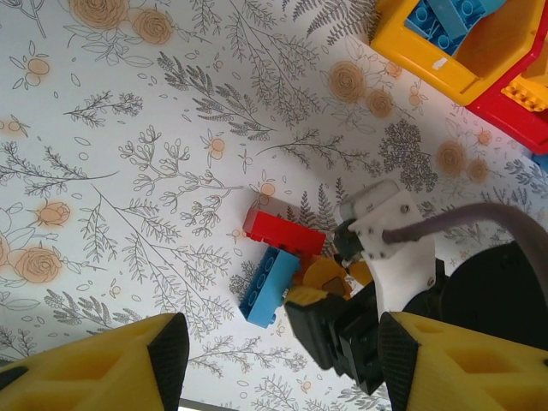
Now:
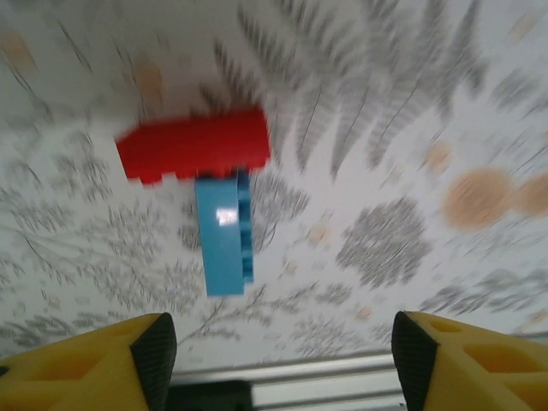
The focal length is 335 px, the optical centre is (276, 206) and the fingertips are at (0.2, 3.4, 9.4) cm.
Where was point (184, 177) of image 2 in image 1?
[272, 245]
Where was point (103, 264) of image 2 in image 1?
[171, 278]
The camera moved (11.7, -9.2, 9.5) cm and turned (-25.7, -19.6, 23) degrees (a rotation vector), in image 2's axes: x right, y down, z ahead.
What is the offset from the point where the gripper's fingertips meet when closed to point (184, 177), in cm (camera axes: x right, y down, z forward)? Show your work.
Match in image 1: (272, 245)
Lens distortion: small
Corrected for the turn = (272, 245) rotated by (25.7, 19.6, -23) degrees = (377, 63)
Shift in x = 377 - 184 = 193 px
Pixels from centre = 377 - 276 = 101 px
Depth = (focal length × move right - pixels from centre × move ahead) / shift = (335 × 11.7 - 101 × 9.5) / 193 = (3919.5 - 959.5) / 193 = 2960 / 193 = 15.3 cm
Right of the camera = (x - centre x) × depth / focal length = (184 - 276) × 15.3 / 335 = -4.2 cm
Down from the camera = (y - centre y) × depth / focal length = (177 - 206) × 15.3 / 335 = -1.3 cm
Offset = (right, down, depth) - fingertips = (-4.2, -1.3, 15.3) - (0.2, 3.4, 9.4) = (-4.4, -4.7, 5.9) cm
Between the fingers? no
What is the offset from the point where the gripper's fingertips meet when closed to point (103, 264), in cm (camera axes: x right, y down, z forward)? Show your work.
Match in image 1: (171, 278)
Lens distortion: small
Corrected for the turn = (171, 278) rotated by (25.7, 19.6, -23) degrees = (293, 139)
Shift in x = 293 - 103 = 190 px
Pixels from centre = 293 - 276 = 17 px
Depth = (focal length × move right - pixels from centre × move ahead) / shift = (335 × 11.7 - 17 × 9.5) / 190 = (3919.5 - 161.5) / 190 = 3758 / 190 = 19.8 cm
Right of the camera ≈ -10.4 cm
Down from the camera ≈ 3.5 cm
Offset = (right, down, depth) - fingertips = (-10.4, 3.5, 19.8) - (0.2, 3.4, 9.4) = (-10.6, 0.1, 10.4) cm
Between the fingers? no
